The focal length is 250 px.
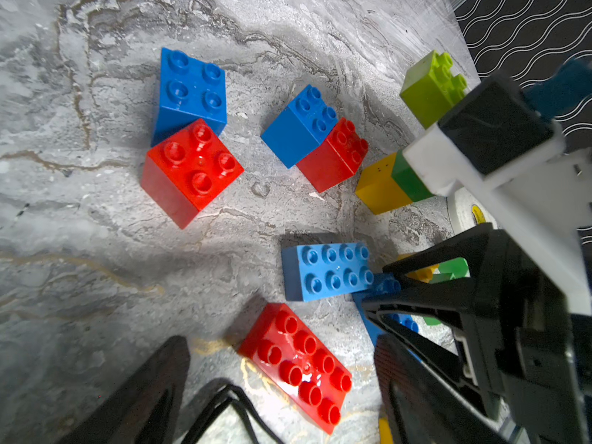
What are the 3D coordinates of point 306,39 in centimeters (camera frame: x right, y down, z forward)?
(1.0, -17.2, 24.3)

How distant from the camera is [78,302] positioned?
0.104 metres

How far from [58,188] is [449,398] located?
0.536 ft

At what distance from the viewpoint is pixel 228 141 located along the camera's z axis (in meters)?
0.165

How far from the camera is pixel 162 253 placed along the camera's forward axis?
0.127m

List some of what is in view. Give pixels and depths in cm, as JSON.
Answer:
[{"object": "red oblong brick", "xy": [298, 365], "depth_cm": 13.7}]

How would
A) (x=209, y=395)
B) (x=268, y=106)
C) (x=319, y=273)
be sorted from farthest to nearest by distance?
(x=268, y=106)
(x=319, y=273)
(x=209, y=395)

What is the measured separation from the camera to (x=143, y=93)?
0.139 m

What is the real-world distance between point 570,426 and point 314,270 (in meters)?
0.115

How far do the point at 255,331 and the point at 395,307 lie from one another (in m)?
0.089

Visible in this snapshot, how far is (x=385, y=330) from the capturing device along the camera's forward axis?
0.592 ft

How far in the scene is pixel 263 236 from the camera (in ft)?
0.540

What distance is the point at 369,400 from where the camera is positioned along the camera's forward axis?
0.185 meters

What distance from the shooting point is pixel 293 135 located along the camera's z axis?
6.51 inches

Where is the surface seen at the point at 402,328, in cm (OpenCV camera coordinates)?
(7.0, 6.6, 17.2)

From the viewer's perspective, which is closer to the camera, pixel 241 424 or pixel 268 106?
pixel 241 424

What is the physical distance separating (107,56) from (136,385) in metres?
0.157

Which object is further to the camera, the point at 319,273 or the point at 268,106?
the point at 268,106
